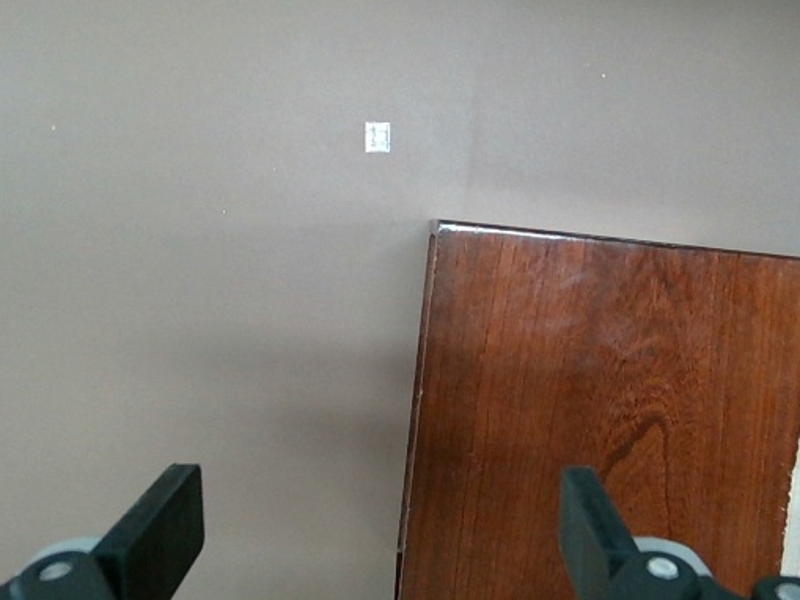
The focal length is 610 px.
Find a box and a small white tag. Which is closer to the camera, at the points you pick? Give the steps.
Box: pixel (604, 423), depth ≈ 39.9 cm
Small white tag: pixel (379, 137), depth ≈ 59.2 cm
Compare the depths: 39.9 < 59.2
Closer to the camera: box
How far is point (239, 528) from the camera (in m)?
0.611
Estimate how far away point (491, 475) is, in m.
0.399
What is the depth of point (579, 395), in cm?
39.7
